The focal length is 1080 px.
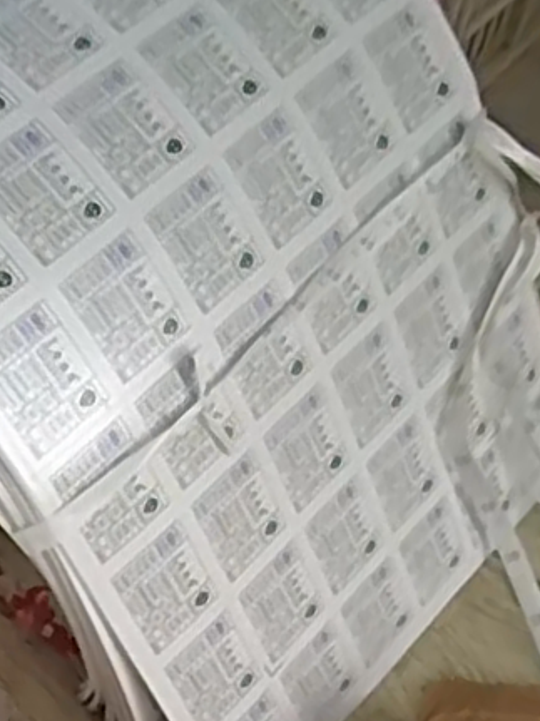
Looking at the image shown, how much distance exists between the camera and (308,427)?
41.6 cm

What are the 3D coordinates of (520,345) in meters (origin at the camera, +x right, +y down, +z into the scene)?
(0.112, -0.004, 0.510)

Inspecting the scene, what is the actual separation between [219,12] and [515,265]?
0.166m

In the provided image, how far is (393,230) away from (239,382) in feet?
0.302

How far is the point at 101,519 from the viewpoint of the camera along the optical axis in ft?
1.146

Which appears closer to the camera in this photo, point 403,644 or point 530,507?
point 403,644

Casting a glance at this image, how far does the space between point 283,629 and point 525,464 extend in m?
0.161

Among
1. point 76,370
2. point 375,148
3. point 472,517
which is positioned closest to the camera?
point 76,370

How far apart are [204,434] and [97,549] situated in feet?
0.187

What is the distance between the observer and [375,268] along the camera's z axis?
0.433 m

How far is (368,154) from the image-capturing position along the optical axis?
43.0 centimetres

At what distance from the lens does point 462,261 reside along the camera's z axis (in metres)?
0.472

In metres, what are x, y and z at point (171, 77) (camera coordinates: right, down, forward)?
(-0.035, -0.094, 0.388)

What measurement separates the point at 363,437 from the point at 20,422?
0.158 m

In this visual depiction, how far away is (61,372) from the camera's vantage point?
0.340 m

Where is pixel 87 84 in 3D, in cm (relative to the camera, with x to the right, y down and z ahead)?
(-6.1, -9.0, 37.4)

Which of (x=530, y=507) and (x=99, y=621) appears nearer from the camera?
(x=99, y=621)

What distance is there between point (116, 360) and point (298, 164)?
4.19 inches

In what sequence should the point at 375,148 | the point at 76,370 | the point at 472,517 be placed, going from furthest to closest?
the point at 472,517 → the point at 375,148 → the point at 76,370

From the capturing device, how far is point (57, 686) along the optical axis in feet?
1.464

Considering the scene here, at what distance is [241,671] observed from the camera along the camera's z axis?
0.402m

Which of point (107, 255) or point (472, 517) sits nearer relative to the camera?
point (107, 255)

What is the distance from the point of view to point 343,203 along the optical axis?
16.59 inches
